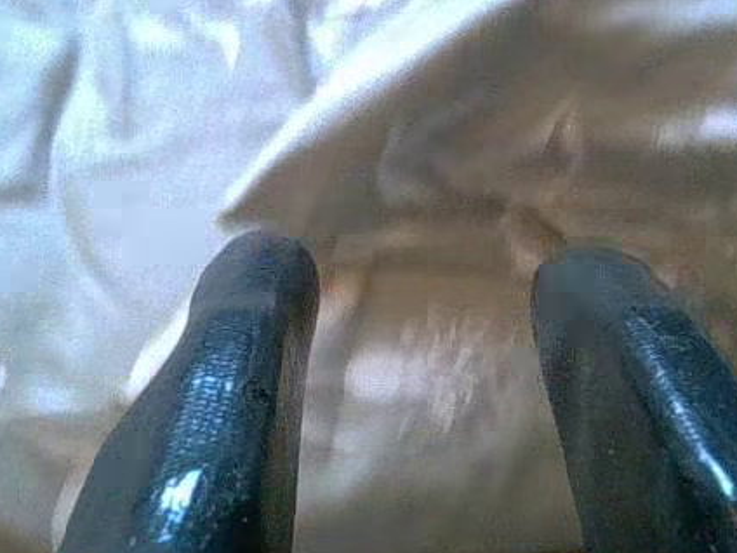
[request] Identify the one closer to the camera: point <14, 9> or point <444, 371>.
[reply] point <444, 371>
[request] Compare the depth of point <322, 466> and point <586, 449>. Which is farther?
[reply] point <322, 466>
[request] Can you tell how far point <687, 249> is from the camera? [mm] Number only.
[reply] 278
[request] which one closer to camera, point <367, 19> or point <19, 409>?
[reply] point <19, 409>
[request] How far do you reckon point <322, 466> is from point <19, 409>? [mm] Number only.
[reply] 126
